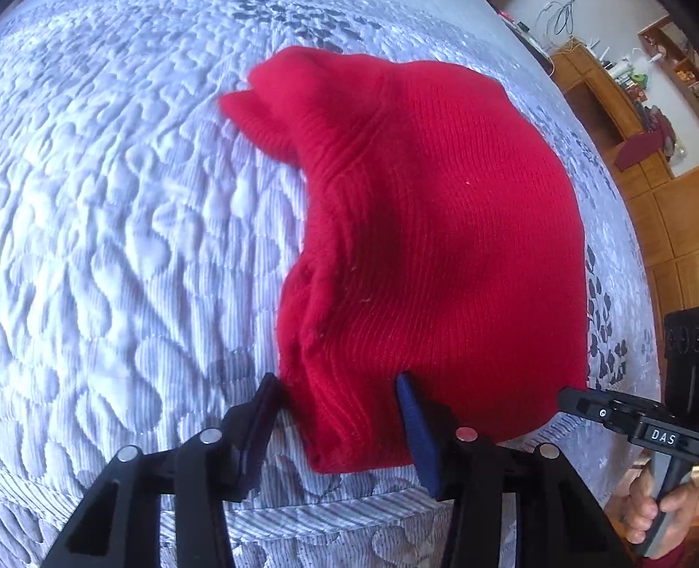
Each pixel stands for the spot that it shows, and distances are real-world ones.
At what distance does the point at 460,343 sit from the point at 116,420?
0.500 feet

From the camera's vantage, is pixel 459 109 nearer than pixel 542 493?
No

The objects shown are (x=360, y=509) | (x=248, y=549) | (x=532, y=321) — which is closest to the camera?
(x=248, y=549)

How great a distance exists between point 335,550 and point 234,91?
276 millimetres

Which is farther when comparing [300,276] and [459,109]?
[459,109]

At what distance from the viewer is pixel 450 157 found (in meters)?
0.15

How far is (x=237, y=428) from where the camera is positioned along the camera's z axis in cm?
7.4

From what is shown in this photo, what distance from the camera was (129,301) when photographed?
10.0cm

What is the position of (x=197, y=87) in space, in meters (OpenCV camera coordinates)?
(-0.102, -0.139, 0.151)

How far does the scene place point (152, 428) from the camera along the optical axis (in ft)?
0.29

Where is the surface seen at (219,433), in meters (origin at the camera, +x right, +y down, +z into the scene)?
(-0.037, 0.042, 0.070)

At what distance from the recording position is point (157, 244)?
113 mm

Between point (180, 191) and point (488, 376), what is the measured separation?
178 millimetres

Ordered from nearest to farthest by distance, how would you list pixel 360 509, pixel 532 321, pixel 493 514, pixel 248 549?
pixel 493 514 < pixel 248 549 < pixel 360 509 < pixel 532 321

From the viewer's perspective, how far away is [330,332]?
108mm

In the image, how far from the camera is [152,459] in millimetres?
59

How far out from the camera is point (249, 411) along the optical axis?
8.4cm

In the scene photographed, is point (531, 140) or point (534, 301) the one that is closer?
point (534, 301)

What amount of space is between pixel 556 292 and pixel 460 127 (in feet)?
0.38

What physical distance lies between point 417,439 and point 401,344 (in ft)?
0.14

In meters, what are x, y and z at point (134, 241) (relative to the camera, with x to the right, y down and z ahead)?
(-0.099, -0.022, 0.109)

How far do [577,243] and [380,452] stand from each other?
186 millimetres

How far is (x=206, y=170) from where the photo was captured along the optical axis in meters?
0.14
